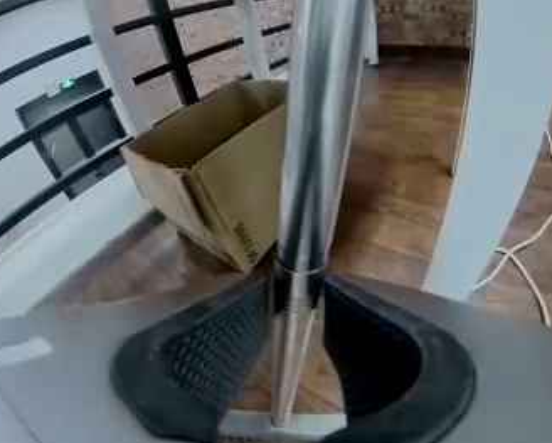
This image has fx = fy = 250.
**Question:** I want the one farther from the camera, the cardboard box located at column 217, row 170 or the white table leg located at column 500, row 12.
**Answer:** cardboard box

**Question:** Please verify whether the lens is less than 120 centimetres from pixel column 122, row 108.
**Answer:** yes

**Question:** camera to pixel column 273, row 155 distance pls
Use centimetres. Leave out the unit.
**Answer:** 53.0

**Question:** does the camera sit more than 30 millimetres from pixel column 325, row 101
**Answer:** yes

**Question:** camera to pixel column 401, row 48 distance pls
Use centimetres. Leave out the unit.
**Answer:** 141.6

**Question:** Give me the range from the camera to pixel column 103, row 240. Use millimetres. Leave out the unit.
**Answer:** 785

